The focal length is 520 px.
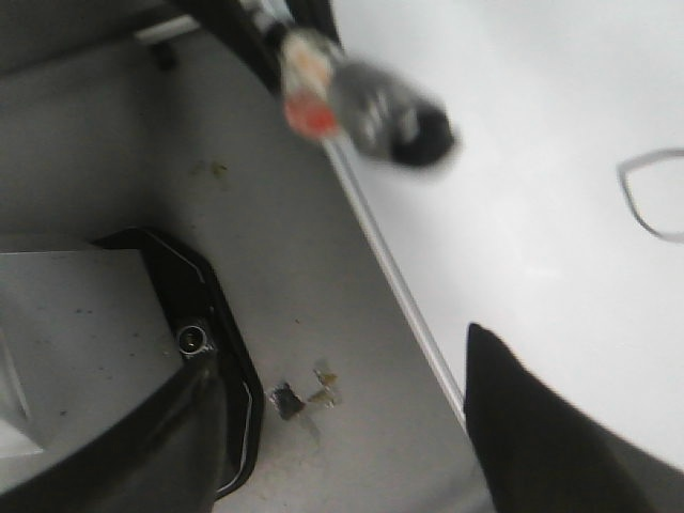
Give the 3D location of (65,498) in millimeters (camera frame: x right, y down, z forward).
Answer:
(-32, 30, 63)

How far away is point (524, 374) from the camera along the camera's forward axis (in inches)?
3.75

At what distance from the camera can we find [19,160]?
43.48 inches

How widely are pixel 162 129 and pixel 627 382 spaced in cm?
105.4

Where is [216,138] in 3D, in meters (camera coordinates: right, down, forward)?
(-0.274, -0.237, 1.181)

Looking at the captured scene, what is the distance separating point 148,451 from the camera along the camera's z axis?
7.4 cm

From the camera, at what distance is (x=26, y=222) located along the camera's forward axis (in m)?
1.077

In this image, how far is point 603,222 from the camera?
324 mm

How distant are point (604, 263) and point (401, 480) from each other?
2.792ft

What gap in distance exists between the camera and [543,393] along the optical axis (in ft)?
0.291

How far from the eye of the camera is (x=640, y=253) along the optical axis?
12.28 inches

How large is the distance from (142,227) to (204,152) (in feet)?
0.700

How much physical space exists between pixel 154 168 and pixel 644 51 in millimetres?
1025

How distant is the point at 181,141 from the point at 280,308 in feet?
1.412

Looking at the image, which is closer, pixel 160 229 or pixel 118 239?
pixel 118 239

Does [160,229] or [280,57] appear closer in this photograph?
[280,57]

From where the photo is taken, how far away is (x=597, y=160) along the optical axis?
31.8cm

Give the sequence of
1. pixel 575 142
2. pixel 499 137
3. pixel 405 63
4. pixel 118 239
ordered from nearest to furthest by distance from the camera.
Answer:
pixel 575 142, pixel 499 137, pixel 405 63, pixel 118 239

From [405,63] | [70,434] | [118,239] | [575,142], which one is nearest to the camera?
[575,142]

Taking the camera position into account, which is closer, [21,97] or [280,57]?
[280,57]

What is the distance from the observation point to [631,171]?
305 millimetres

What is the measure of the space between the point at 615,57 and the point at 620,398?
21.0 centimetres

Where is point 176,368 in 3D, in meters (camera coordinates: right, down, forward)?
(-0.263, 0.201, 0.859)
